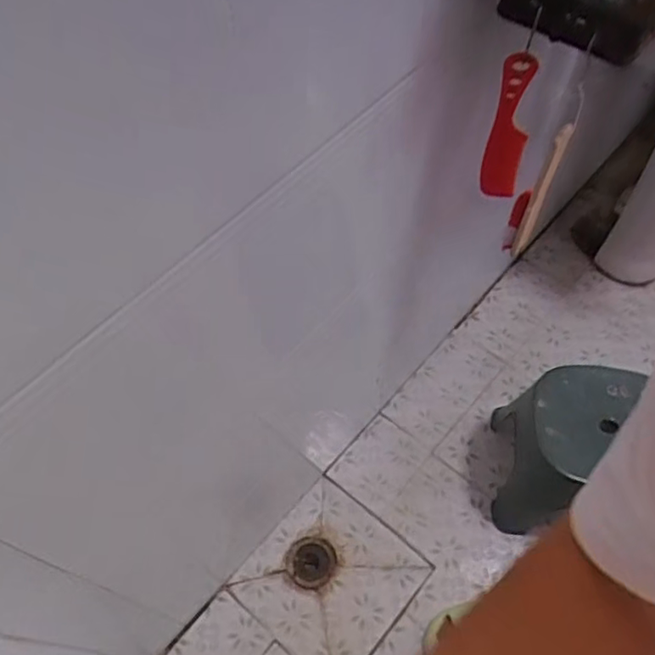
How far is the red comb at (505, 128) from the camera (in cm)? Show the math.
Endpoints: (526, 50), (494, 197)
Real size ≈ 18.5 cm
Apparent size = √((526 - 494)² + (197 - 50)²) = 150 px
Focal length ≈ 610 px
Distance = focal length · real size / apparent size = 610 · 18.5 / 150 = 75.2 cm
